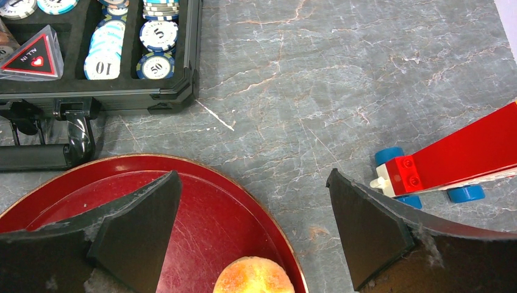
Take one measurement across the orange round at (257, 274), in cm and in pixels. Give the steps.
Physical size: about 5.4 cm
Edge pixels: (220, 274), (286, 274)
Apparent size = 286 - 220 = 66 px
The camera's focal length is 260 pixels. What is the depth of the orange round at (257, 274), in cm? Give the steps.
Depth = focal length * physical size / apparent size = 260 * 5.4 / 66 = 21.3 cm
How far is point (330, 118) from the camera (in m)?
0.29
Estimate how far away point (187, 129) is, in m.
0.29
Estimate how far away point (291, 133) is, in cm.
28.8
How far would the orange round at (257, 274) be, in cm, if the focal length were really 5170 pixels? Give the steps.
Depth = focal length * physical size / apparent size = 5170 * 5.4 / 66 = 423.0 cm
